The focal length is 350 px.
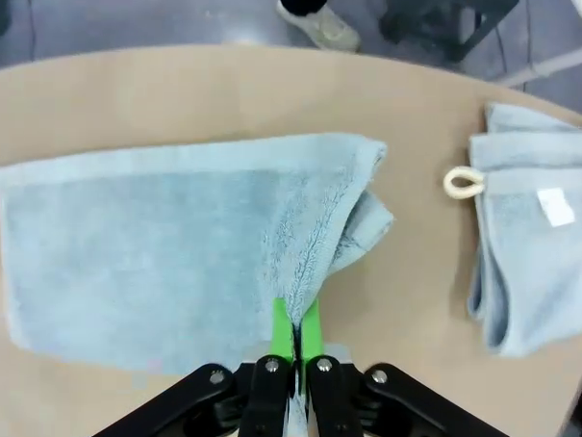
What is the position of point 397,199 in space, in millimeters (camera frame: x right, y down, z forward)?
(80, -14, 251)

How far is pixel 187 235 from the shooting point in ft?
0.746

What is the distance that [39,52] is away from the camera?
1029 mm

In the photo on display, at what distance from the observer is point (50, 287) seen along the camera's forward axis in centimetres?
23.1

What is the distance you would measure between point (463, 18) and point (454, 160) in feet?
3.788

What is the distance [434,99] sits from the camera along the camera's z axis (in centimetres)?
24.1

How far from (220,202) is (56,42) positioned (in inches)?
54.44

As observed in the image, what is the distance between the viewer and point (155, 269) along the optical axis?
23.1cm

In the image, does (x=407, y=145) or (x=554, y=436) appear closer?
(x=407, y=145)

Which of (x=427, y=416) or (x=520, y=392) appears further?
(x=520, y=392)

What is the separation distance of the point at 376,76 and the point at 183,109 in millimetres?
143

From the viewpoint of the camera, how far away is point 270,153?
0.759 ft

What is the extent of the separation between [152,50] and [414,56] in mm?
1097

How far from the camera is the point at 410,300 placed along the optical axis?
26.3cm

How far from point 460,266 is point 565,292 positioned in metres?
0.112

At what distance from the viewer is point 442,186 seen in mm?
251

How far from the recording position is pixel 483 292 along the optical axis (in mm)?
251

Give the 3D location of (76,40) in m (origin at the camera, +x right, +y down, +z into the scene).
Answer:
(-0.820, -0.690, 1.033)

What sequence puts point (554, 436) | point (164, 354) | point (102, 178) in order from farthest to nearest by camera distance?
point (554, 436), point (164, 354), point (102, 178)

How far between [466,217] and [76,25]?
1.456 metres

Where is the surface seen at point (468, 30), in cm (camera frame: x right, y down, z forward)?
(65.3, -69.5, 103.1)

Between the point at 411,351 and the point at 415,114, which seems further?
the point at 411,351

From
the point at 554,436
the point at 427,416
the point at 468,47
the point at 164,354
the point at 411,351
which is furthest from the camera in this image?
the point at 468,47
